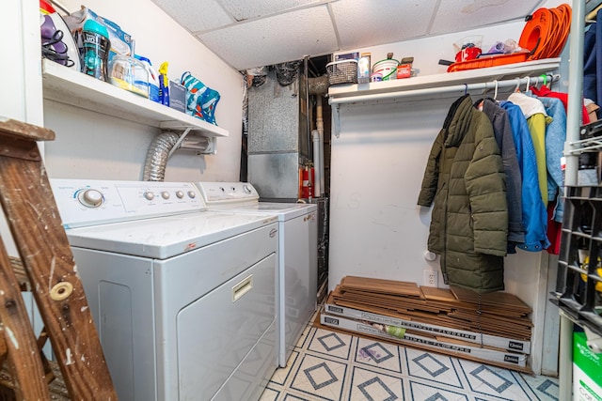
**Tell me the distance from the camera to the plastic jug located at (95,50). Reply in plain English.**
I'd say 3.7 ft.

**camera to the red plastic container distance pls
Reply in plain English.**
5.2 ft.

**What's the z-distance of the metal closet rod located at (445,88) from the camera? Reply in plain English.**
Roughly 5.4 ft.

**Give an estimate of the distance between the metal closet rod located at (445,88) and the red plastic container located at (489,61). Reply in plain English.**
0.8 ft

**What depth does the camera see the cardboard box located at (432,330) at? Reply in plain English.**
Roughly 5.6 ft from the viewpoint.

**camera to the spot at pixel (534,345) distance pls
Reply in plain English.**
Its depth is about 5.0 ft.

